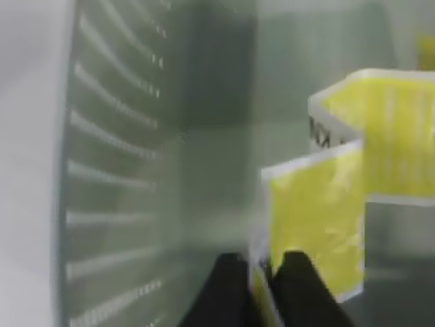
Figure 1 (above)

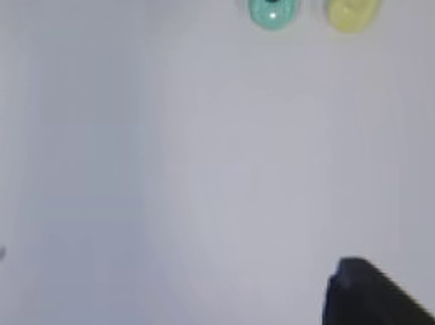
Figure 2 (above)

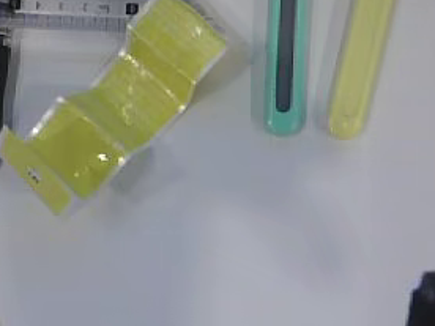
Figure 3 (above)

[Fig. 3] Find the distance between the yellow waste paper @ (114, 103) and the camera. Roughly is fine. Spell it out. Three hundred twenty-nine millimetres.
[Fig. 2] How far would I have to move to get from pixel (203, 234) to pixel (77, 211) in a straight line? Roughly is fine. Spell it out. Forty-eight millimetres.
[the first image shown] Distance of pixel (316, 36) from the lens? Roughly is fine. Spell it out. Two hundred thirty-one millimetres.
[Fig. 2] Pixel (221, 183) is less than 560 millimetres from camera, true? Yes.
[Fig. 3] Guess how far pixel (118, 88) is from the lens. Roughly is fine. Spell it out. Three hundred thirty millimetres.
